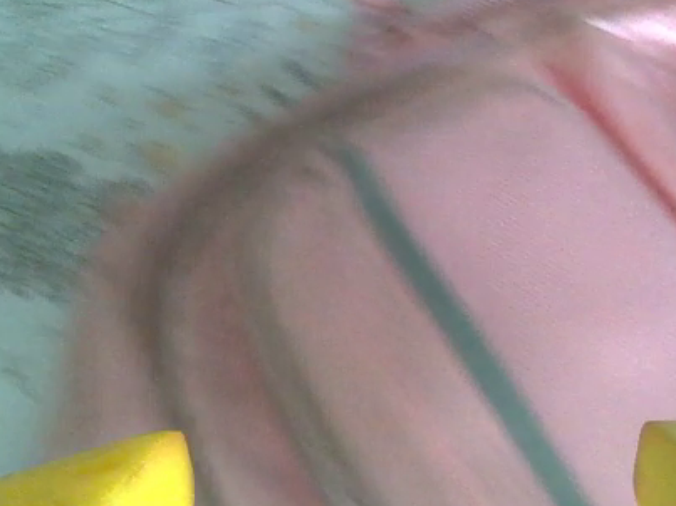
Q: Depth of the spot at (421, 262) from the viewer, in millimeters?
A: 202 mm
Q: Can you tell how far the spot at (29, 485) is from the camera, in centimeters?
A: 8.0 cm
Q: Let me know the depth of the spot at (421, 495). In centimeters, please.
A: 17.7 cm
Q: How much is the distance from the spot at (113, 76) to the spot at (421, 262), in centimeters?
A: 19.6 cm
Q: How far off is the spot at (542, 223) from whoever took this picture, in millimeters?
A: 214 mm
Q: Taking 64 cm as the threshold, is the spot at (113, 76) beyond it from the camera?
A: No
